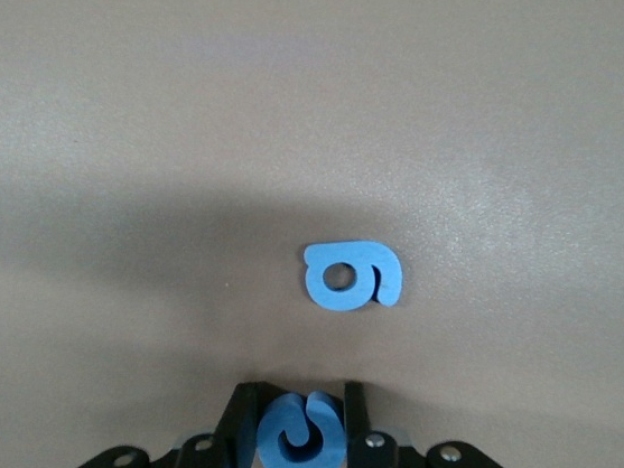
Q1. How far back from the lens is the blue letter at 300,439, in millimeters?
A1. 144 mm.

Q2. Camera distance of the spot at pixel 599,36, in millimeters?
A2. 148 mm.

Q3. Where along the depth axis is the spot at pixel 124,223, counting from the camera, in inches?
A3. 6.2 in.

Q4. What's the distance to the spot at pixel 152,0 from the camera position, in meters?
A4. 0.156 m.

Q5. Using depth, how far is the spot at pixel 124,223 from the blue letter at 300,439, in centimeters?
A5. 9.8 cm.

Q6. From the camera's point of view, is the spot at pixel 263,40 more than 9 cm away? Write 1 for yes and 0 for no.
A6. 1

